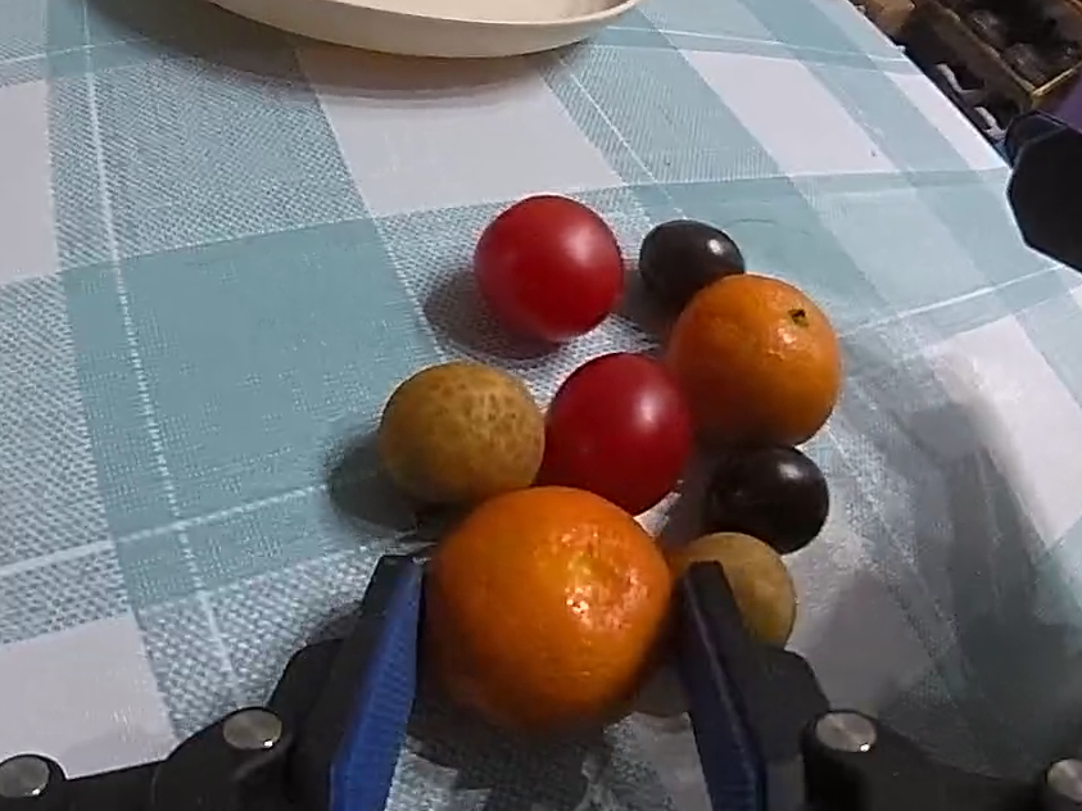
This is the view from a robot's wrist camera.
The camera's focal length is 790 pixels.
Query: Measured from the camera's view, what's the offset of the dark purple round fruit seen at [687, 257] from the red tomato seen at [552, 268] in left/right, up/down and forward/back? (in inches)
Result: right 1.4 inches, up 0.3 inches, forward 0.9 inches
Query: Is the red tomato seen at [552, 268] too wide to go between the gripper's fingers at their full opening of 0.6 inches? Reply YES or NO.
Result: YES
